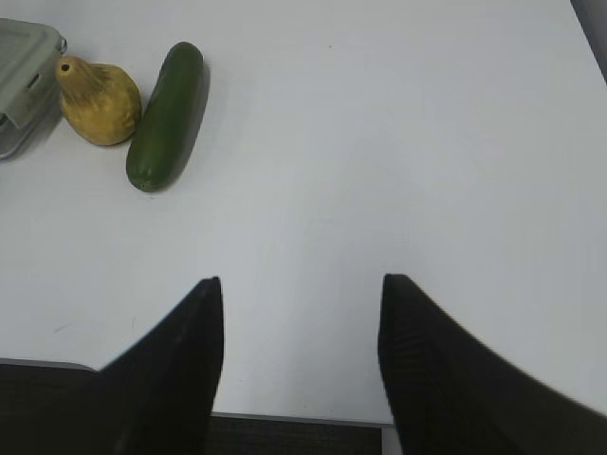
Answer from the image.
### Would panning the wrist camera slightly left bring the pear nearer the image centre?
yes

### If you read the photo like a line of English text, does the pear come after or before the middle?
before

